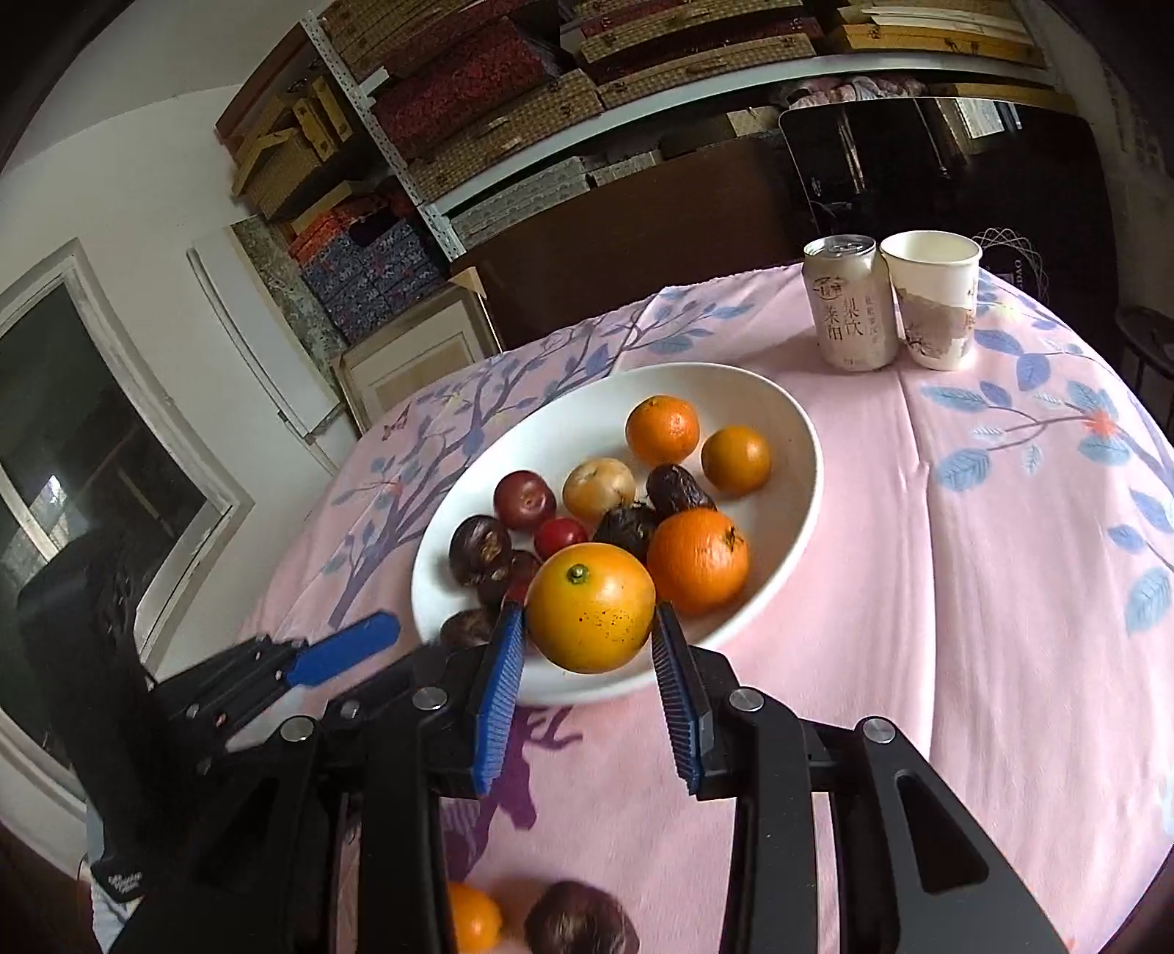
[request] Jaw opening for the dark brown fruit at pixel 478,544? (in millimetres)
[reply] approximately 41 millimetres
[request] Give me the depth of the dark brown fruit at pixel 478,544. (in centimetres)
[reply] approximately 25.7 centimetres
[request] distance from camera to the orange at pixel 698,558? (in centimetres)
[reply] approximately 17.7 centimetres
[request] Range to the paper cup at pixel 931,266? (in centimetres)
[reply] approximately 18.2 centimetres
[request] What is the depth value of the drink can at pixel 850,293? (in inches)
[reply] approximately 9.2 inches
